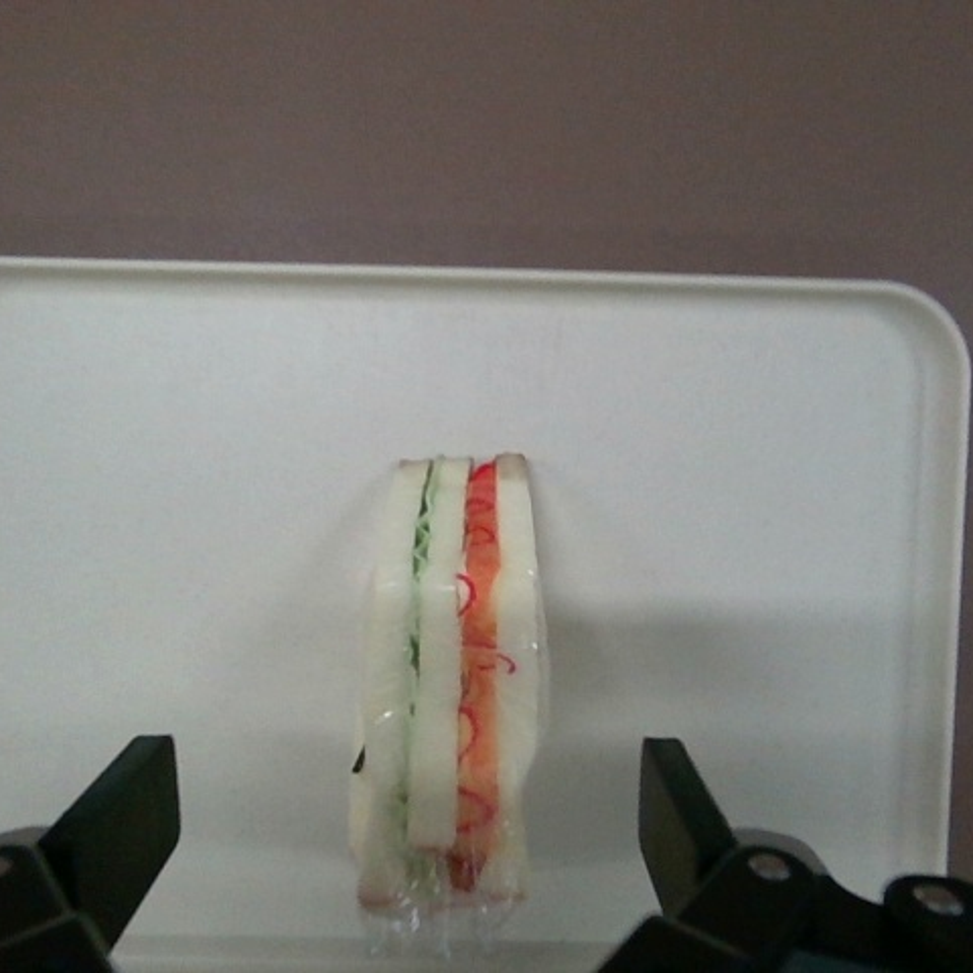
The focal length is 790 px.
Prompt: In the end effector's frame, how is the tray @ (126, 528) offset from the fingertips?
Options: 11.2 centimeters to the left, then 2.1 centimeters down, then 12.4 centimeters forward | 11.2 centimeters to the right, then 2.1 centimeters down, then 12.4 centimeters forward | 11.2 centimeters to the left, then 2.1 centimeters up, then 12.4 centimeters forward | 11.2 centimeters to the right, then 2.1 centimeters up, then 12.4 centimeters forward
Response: 11.2 centimeters to the left, then 2.1 centimeters up, then 12.4 centimeters forward

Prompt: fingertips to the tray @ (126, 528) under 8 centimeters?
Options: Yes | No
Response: No

